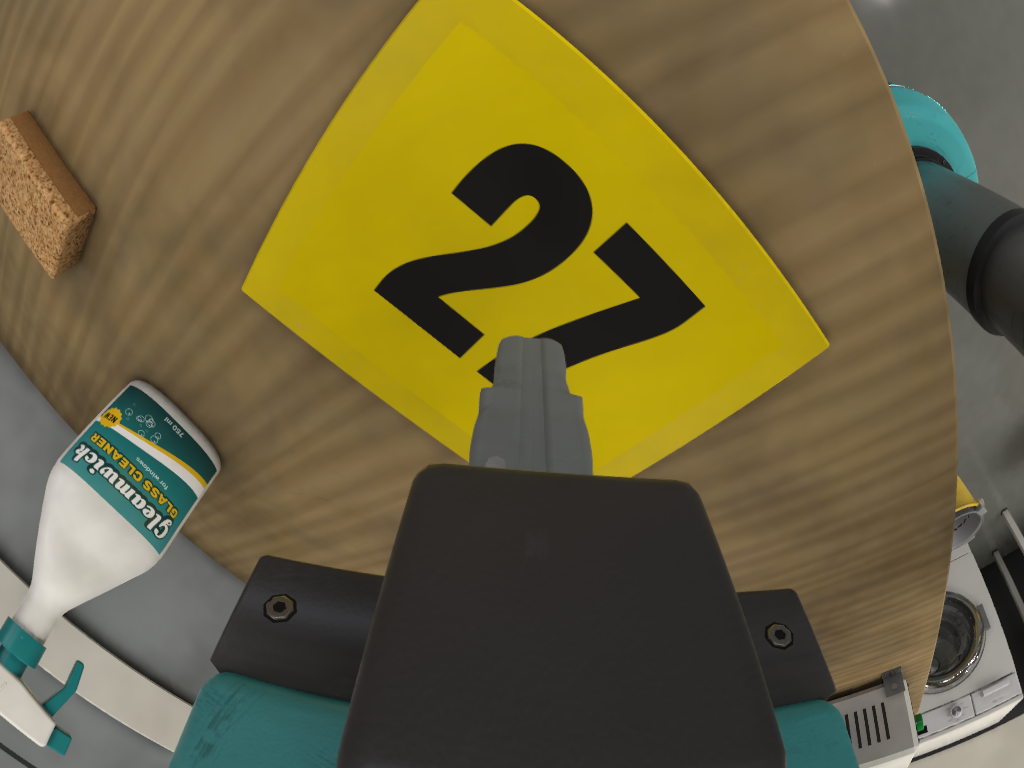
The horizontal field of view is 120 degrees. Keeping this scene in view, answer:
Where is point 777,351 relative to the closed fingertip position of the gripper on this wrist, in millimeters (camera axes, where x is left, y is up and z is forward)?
(-123, 7, 45)

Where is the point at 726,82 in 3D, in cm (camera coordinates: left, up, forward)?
(-8.4, 11.8, 15.3)

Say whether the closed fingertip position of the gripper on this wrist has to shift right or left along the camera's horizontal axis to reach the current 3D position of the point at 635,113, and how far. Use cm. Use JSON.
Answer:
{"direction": "right", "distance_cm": 4.1}

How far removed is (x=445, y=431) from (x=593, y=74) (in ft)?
0.65

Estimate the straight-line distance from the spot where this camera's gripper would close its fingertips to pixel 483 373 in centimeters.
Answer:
8.2

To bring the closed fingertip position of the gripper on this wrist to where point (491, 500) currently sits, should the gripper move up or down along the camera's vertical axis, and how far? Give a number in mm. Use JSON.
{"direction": "down", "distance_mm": 20}

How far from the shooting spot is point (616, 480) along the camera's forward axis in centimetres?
5.0

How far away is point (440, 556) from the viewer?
0.128 ft

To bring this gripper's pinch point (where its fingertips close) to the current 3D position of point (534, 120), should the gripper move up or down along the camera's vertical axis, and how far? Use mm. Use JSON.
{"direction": "up", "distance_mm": 94}

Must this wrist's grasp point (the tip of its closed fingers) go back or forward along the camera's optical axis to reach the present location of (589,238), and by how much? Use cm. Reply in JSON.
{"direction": "forward", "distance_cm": 2.9}

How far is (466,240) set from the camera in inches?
8.11

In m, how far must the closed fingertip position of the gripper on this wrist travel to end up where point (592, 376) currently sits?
0.08

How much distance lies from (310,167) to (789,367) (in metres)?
0.25

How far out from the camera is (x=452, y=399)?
0.857 ft

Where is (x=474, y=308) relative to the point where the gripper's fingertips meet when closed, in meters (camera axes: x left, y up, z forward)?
(0.023, 0.027, 0.058)

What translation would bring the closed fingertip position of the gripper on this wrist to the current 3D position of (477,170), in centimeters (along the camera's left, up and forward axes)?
(2.0, 7.9, 1.8)

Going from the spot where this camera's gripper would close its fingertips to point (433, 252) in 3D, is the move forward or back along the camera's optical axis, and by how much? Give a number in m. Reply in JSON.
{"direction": "forward", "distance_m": 0.043}

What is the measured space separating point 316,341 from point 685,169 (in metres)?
0.20

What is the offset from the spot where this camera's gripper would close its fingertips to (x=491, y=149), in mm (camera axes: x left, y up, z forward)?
(14, 85, 12)

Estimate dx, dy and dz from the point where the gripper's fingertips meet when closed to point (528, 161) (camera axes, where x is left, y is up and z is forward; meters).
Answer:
(-0.001, 0.080, 0.013)
